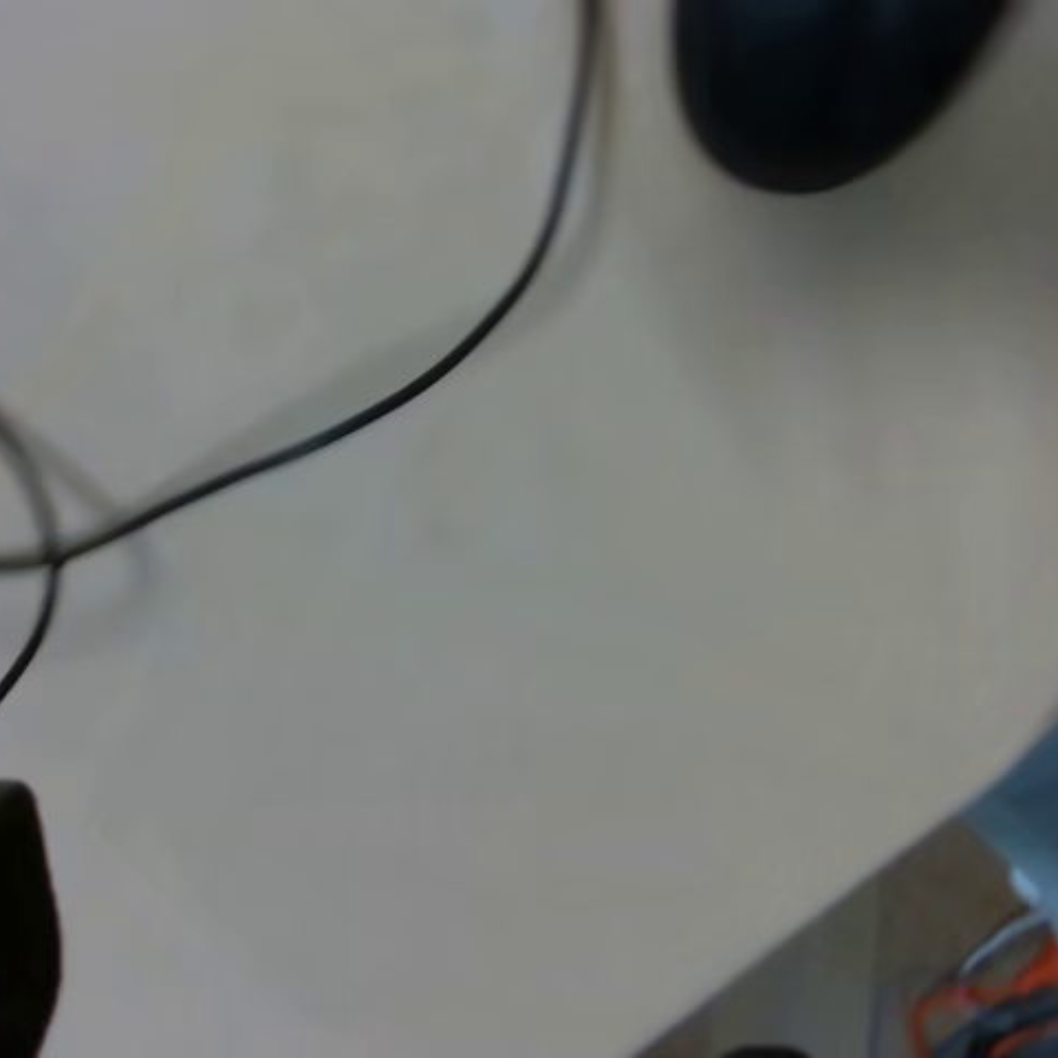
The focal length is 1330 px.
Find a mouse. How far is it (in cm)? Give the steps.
Pixel: (803, 93)
Edges: (682, 96), (948, 96)
Apparent span = 948 - 682 = 266 px
Real span ≈ 4.9 cm
Distance = focal length * real span / apparent span = 1330 * 4.9 / 266 = 24.5 cm
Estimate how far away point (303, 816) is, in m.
0.311
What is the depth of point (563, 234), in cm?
26.1
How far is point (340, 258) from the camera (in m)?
0.264
